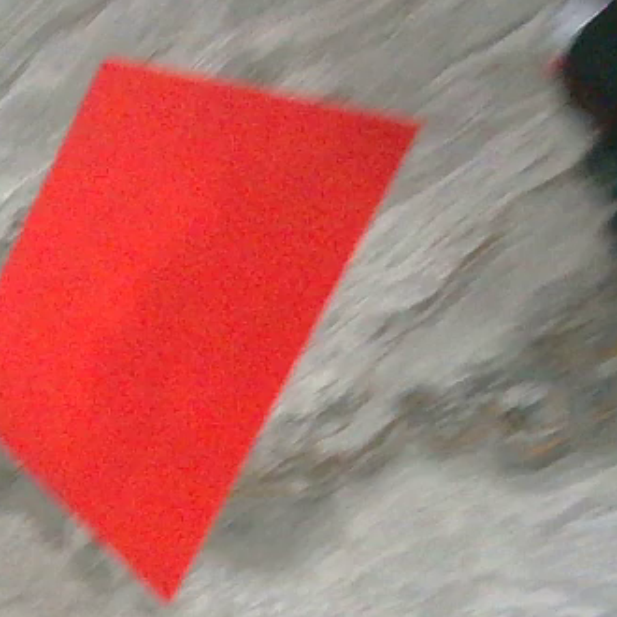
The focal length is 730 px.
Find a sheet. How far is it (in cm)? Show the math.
Location: (176, 309)
Edges: (52, 493), (262, 92)
Apparent size = √((262 − 52)² + (493 − 92)²) = 453 px
Real size ≈ 18.8 cm
Distance = focal length × real size / apparent size = 730 × 18.8 / 453 = 30.3 cm
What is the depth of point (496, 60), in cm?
23.3
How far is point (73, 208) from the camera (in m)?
0.352
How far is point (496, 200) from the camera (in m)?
0.223
